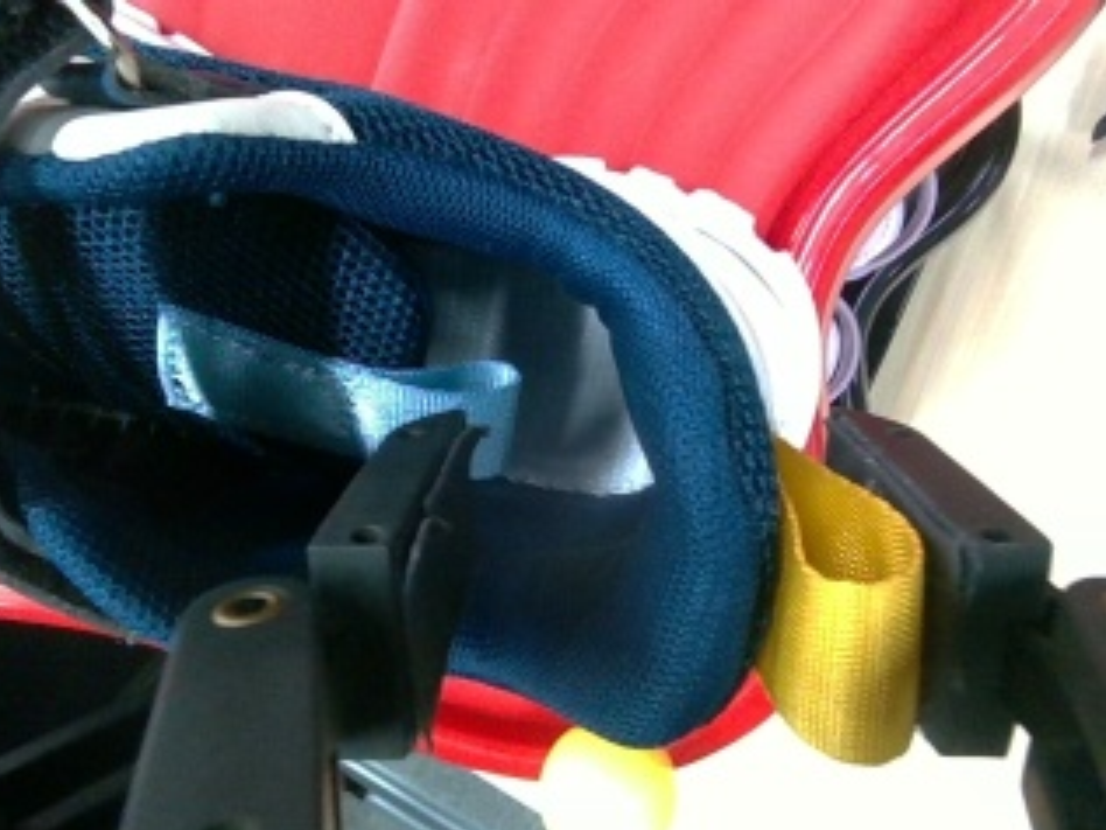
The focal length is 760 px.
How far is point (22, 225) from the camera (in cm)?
9.3
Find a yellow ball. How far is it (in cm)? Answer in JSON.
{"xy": [607, 782], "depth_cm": 16.4}
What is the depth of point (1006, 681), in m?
0.071
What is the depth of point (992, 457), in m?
0.439
